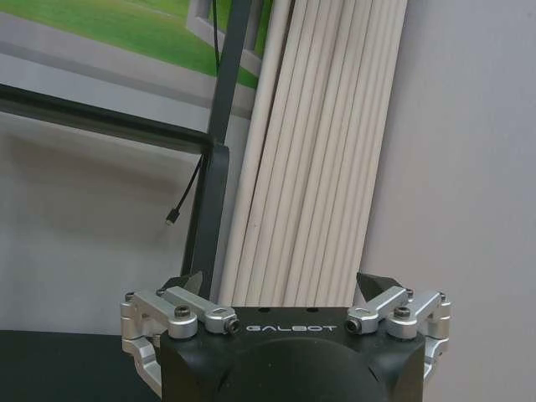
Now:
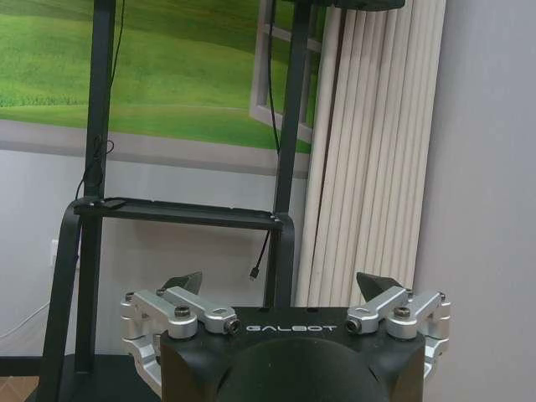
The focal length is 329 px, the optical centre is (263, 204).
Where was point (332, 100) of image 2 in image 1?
[289, 19]
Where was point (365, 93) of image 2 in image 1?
[327, 16]
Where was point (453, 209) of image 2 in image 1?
[414, 162]
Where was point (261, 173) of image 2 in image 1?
[193, 103]
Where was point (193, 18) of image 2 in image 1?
out of view
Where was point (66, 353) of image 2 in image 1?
out of view
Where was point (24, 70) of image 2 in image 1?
out of view
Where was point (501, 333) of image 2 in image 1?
[465, 296]
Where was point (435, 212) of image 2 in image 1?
[392, 168]
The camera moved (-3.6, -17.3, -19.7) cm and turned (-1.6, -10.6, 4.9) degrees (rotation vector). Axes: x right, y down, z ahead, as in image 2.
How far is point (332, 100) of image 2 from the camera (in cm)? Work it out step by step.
Same point in image 1: (289, 19)
Lens distortion: small
Corrected for the turn = (289, 19) rotated by (1.6, 10.6, -4.9) degrees = (335, -3)
Shift in y = -3 - 100 = -103 px
Pixels from centre = -3 - 204 = -207 px
Depth = (focal length * move down - pixels from centre * move ahead) / shift = (329 * (-17.3) - (-207) * (-19.7)) / (-103) = (-5691.7 - 4077.9) / (-103) = -9769.6 / (-103) = 94.9 cm
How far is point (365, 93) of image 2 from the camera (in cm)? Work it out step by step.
Same point in image 1: (327, 16)
Lens distortion: small
Corrected for the turn = (327, 16) rotated by (1.6, 10.6, -4.9) degrees = (377, -14)
Shift in y = -14 - 93 = -107 px
Pixels from centre = -14 - 204 = -218 px
Depth = (focal length * move down - pixels from centre * move ahead) / shift = (329 * (-17.3) - (-218) * (-19.7)) / (-107) = (-5691.7 - 4294.6) / (-107) = -9986.3 / (-107) = 93.3 cm
